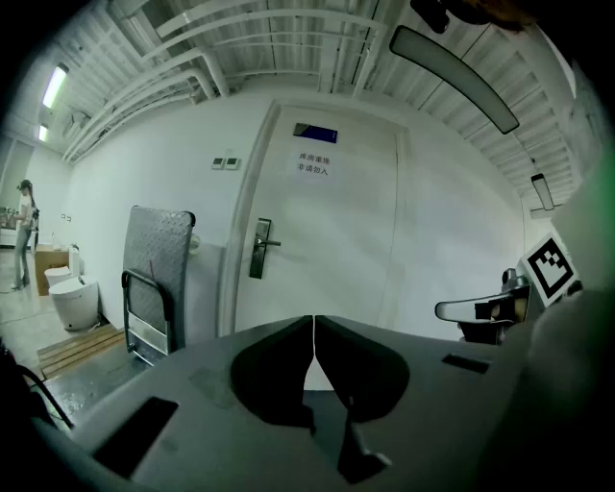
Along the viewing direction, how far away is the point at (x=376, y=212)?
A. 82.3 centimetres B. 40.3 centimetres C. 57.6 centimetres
A. 82.3 centimetres

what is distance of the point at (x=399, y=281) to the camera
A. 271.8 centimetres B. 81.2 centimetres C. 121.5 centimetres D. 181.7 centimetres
B. 81.2 centimetres

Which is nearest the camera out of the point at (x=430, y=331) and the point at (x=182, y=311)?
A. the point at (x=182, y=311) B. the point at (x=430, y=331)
A. the point at (x=182, y=311)

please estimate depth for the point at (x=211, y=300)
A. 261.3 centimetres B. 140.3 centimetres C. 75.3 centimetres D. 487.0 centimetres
C. 75.3 centimetres

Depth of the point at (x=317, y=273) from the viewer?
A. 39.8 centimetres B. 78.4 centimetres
B. 78.4 centimetres

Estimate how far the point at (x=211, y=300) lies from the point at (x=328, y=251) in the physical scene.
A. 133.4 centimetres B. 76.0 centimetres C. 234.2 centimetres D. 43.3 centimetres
B. 76.0 centimetres

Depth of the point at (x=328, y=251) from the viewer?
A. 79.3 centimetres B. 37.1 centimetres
A. 79.3 centimetres

